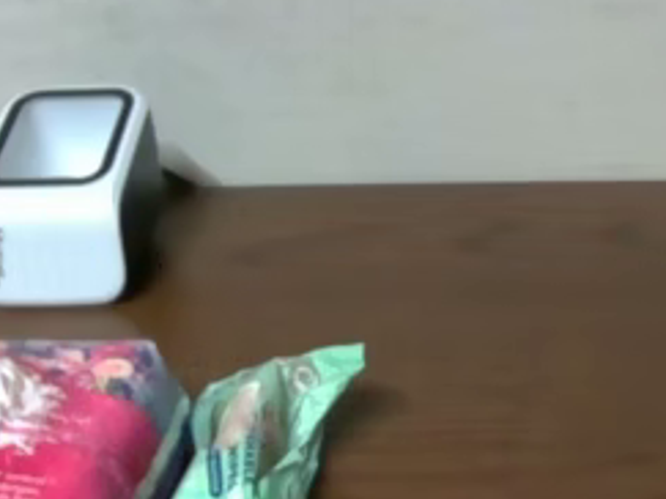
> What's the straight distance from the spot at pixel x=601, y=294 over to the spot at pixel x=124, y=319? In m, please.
0.253 m
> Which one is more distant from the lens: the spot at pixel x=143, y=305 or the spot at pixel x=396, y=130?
the spot at pixel x=396, y=130
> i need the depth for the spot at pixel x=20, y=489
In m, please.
0.278 m
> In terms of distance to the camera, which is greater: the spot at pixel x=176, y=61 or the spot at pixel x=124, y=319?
the spot at pixel x=176, y=61
